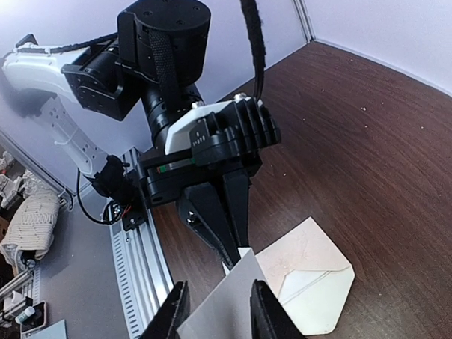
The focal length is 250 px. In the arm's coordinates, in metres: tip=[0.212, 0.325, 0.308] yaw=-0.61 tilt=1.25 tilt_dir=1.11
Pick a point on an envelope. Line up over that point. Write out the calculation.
Envelope: pixel (310, 275)
Going straight down, the gripper lands at: (220, 293)
Error right in the image ≈ 0.015 m
Error up in the image ≈ 0.089 m
Image right, in the arm's axes = (cos(yaw), sin(yaw)) = (cos(-0.61), sin(-0.61)) = (0.820, -0.573)
Image up, in the arm's axes = (-sin(yaw), cos(yaw)) = (0.573, 0.820)
Move = error right × image right + error up × image up = 0.015 × (0.820, -0.573) + 0.089 × (0.573, 0.820) = (0.063, 0.064) m
Target = tip + move = (0.212, 0.325) + (0.063, 0.064) = (0.275, 0.389) m
Length of the move = √(0.063² + 0.064²) = 0.090 m
Lined up already (within 0.02 m)? 0.090 ≥ 0.02, so no
